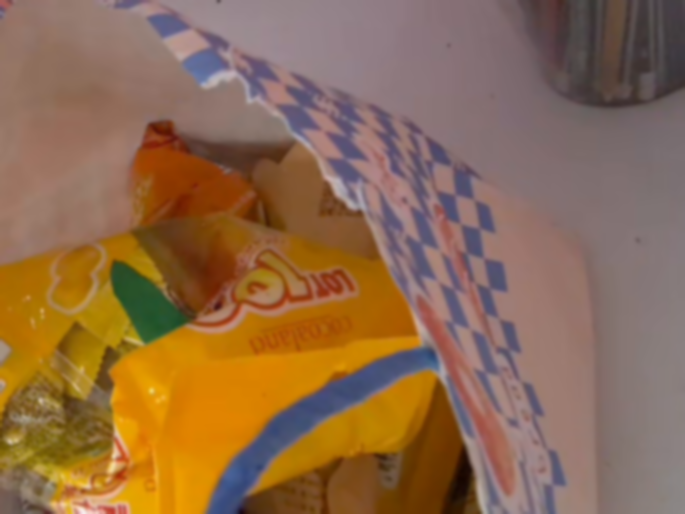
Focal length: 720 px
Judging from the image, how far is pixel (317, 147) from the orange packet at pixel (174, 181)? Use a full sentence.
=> The distance of pixel (317, 147) from the orange packet at pixel (174, 181) is about 0.212 m.
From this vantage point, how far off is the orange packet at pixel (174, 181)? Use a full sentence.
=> The orange packet at pixel (174, 181) sits 0.361 m from the camera.
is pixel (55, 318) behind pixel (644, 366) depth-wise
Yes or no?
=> No.
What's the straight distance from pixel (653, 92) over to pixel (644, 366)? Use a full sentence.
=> The distance separating pixel (653, 92) and pixel (644, 366) is roughly 0.127 m.
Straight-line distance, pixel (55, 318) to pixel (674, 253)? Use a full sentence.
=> Between pixel (55, 318) and pixel (674, 253), the distance is 0.294 m.
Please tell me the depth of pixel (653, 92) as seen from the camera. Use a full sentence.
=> The range from the camera to pixel (653, 92) is 0.437 m.
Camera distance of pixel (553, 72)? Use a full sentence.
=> The estimated depth of pixel (553, 72) from the camera is 0.439 m.
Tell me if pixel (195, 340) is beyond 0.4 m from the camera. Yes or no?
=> No.
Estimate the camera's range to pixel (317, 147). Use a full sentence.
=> Pixel (317, 147) appears at a camera distance of 0.164 m.
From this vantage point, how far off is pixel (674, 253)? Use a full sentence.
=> The z-distance from the camera to pixel (674, 253) is 0.418 m.
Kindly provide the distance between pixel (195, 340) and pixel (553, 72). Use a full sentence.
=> The actual distance between pixel (195, 340) and pixel (553, 72) is close to 0.264 m.
